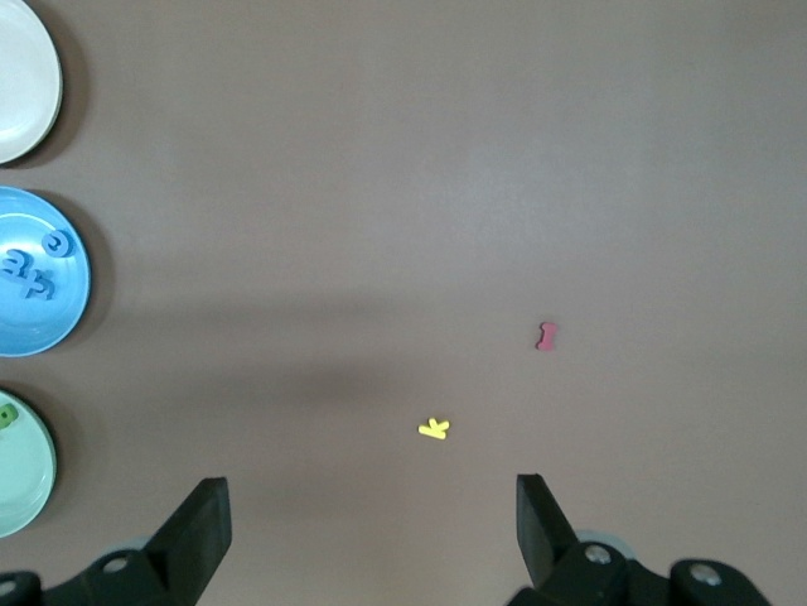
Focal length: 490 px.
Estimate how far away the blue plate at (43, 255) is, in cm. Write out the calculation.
Real span ≈ 17.3 cm
Edges: (45, 201), (45, 349)
Apparent span = 349 - 201 = 148 px
Distance from the camera = focal length * real span / apparent span = 490 * 17.3 / 148 = 57.3 cm
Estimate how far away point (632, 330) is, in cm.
57.3
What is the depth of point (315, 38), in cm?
54.2
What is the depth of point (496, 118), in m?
0.548
